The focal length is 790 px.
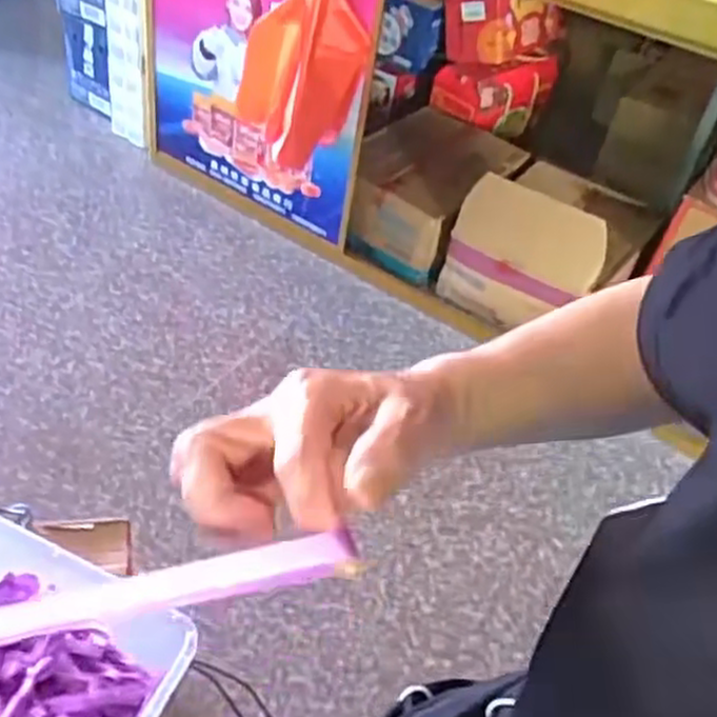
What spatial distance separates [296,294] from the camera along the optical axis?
1.615 m

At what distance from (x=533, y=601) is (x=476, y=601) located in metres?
0.087

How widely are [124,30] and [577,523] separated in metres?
1.435

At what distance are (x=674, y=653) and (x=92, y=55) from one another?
80.76 inches

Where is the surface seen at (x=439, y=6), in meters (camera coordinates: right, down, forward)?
(0.214, -0.943, 2.040)

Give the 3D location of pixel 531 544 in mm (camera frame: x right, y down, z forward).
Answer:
(260, 279, 1269)

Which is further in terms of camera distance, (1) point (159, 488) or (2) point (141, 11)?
(2) point (141, 11)

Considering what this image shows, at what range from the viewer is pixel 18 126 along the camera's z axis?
1954mm

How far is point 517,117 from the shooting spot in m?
2.063

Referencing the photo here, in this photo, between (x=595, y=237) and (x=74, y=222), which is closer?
(x=595, y=237)

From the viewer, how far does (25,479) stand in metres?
1.208

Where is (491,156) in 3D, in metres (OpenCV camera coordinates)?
(0.306, -0.477, 1.827)

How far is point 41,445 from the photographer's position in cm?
123.5

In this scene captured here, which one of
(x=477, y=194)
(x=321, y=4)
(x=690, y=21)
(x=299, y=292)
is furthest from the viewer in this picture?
(x=299, y=292)

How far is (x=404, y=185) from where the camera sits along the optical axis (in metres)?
1.676

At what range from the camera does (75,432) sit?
1.265 meters

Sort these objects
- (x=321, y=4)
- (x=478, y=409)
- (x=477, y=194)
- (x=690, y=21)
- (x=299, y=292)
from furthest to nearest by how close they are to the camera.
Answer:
(x=299, y=292)
(x=477, y=194)
(x=321, y=4)
(x=690, y=21)
(x=478, y=409)

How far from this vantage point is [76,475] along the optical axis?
3.996 feet

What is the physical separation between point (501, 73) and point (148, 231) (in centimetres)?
101.6

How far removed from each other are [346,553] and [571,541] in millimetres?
1091

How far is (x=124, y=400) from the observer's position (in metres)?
1.337

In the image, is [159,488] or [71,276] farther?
[71,276]

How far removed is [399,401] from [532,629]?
96.0 cm
